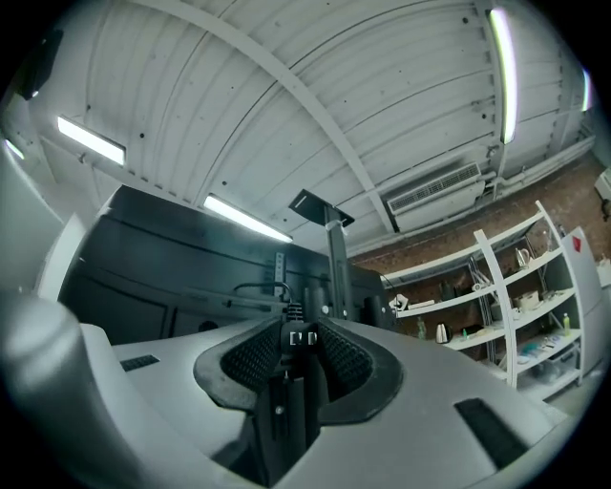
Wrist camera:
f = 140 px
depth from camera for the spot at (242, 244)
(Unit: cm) 38.6 cm
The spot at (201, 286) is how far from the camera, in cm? 26.7 cm
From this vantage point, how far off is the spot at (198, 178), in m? 1.498 m
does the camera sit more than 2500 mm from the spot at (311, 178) No
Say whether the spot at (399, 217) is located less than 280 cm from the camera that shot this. Yes
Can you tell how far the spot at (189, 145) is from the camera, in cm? 112.8 cm
